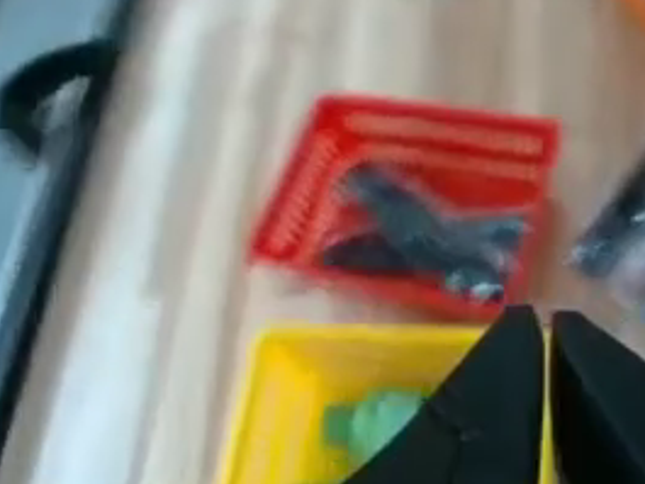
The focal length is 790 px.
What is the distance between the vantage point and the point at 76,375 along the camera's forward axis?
52.1 cm

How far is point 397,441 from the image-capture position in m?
0.069

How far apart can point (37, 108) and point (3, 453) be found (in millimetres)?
259

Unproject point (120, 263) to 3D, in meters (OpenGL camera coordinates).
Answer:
(-0.128, -0.014, -0.550)

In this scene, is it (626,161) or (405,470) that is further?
(626,161)

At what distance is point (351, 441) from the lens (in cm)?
40.0

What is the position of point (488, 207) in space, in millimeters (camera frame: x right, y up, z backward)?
(97, 20, -451)

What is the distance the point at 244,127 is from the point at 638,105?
268 millimetres

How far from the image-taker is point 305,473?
41.0 cm

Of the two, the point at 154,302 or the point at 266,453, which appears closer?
the point at 266,453

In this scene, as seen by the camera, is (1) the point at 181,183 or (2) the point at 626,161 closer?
(2) the point at 626,161

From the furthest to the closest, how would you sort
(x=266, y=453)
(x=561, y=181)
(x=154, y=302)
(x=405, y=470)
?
(x=154, y=302)
(x=561, y=181)
(x=266, y=453)
(x=405, y=470)

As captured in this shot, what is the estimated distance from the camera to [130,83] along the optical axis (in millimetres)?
630

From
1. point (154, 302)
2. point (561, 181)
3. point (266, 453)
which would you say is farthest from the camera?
point (154, 302)

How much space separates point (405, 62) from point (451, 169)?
0.364 ft

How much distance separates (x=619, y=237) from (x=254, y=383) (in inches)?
8.22

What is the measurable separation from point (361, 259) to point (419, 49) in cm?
18.1

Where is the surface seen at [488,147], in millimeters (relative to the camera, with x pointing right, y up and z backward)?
(96, 55, -445)

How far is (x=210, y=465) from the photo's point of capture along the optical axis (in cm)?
45.6

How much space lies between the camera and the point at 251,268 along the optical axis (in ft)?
1.664

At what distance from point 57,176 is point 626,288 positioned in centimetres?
39.5

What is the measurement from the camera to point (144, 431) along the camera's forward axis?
0.484 m

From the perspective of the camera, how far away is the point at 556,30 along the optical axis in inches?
19.75
